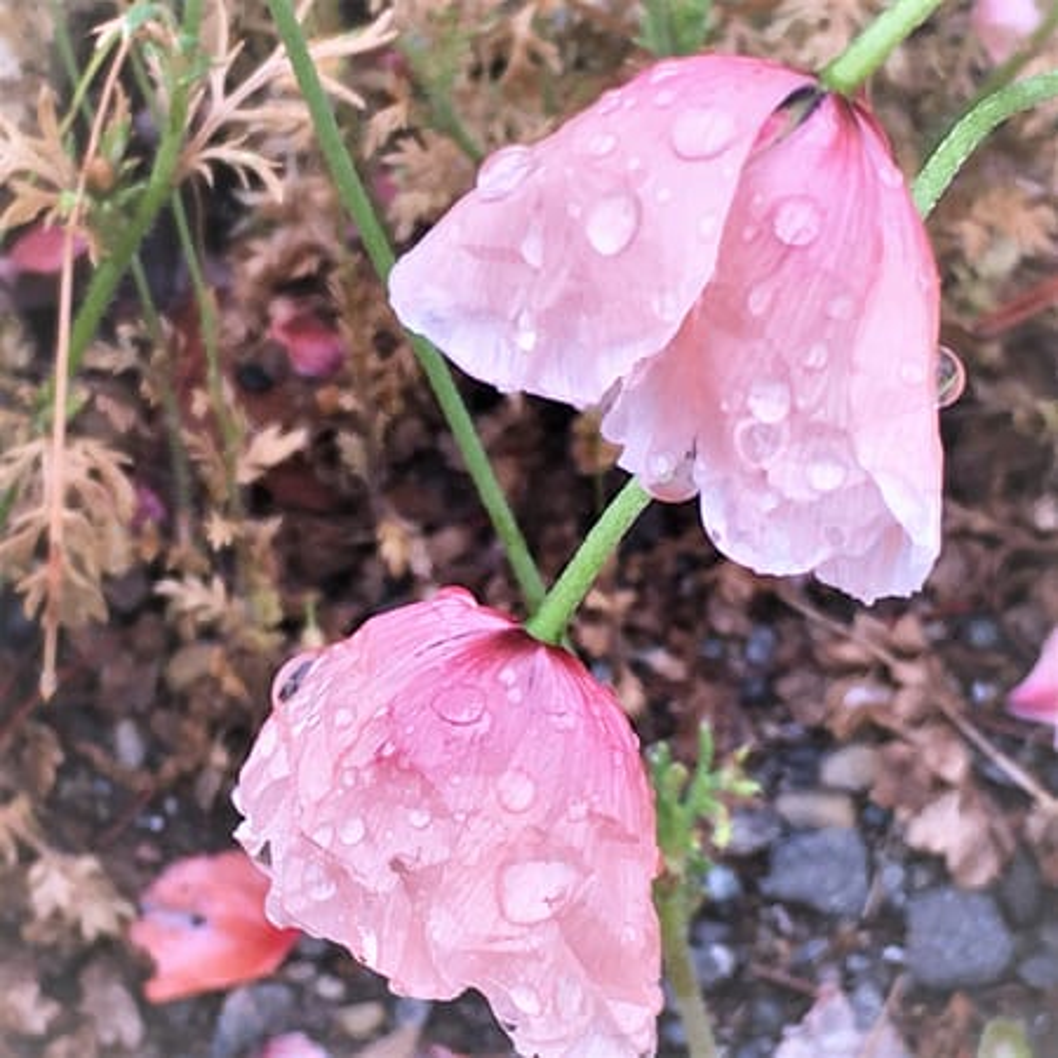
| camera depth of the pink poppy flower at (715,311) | 22.2 cm |
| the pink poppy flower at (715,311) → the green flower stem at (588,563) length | 3.3 cm |
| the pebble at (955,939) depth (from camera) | 41.5 cm |
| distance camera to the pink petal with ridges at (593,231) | 21.7 cm |
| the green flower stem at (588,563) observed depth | 24.5 cm |
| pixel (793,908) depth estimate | 42.0 cm |
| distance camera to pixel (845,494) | 22.0 cm |
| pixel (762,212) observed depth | 22.3 cm |
